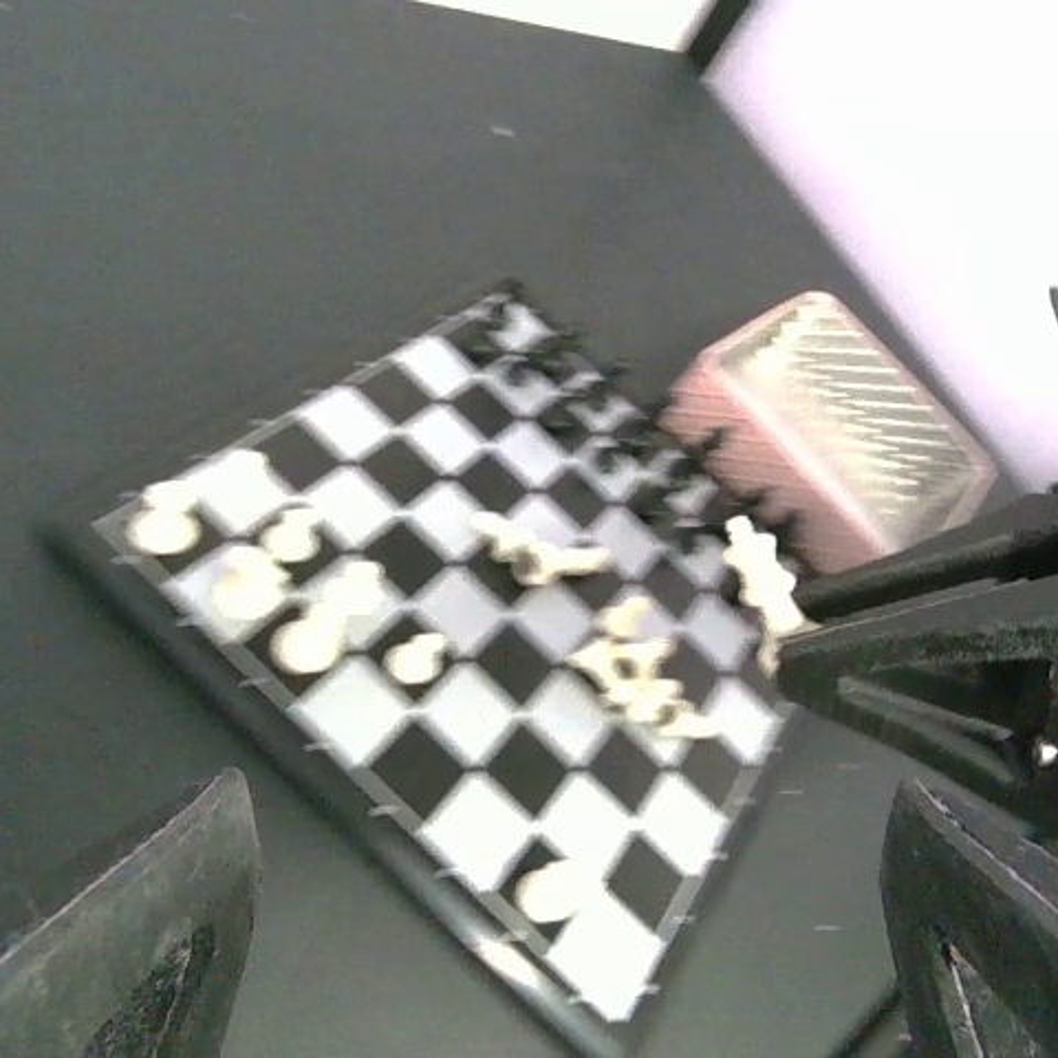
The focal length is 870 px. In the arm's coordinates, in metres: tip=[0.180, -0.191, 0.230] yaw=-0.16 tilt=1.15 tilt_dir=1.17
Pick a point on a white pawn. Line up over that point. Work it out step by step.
White pawn: at (164, 527)
Going straight down, the gripper lands at: (218, 1043)
Error right in the picture: about -0.062 m
Error up in the picture: about 0.156 m
Picture right, in the arm's axes = (cos(yaw), sin(yaw)) = (cos(-0.16), sin(-0.16)) = (0.987, -0.159)
Picture up, in the arm's axes = (-sin(yaw), cos(yaw)) = (0.159, 0.987)
Move = error right * picture right + error up * picture up = -0.062 * (0.987, -0.159) + 0.156 * (0.159, 0.987) = (-0.036, 0.164) m
Goal = tip + move = (0.180, -0.191) + (-0.036, 0.164) = (0.144, -0.027) m
Distance to move = sqrt((-0.036)^2 + 0.164^2) = 0.168 m
Already lined up (within 0.02 m)? 0.168 >= 0.02, so no
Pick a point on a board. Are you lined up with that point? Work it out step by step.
Board: at (472, 776)
Going straight down, the gripper lands at: (218, 1043)
Error right in the picture: about 0.067 m
Error up in the picture: about 0.090 m
Picture right, in the arm's axes = (cos(yaw), sin(yaw)) = (cos(-0.16), sin(-0.16)) = (0.987, -0.159)
Picture up, in the arm's axes = (-sin(yaw), cos(yaw)) = (0.159, 0.987)
Move = error right * picture right + error up * picture up = 0.067 * (0.987, -0.159) + 0.090 * (0.159, 0.987) = (0.080, 0.078) m
Goal = tip + move = (0.180, -0.191) + (0.080, 0.078) = (0.260, -0.113) m
Distance to move = sqrt(0.080^2 + 0.078^2) = 0.112 m
Lined up (within 0.02 m)? 0.112 >= 0.02, so no
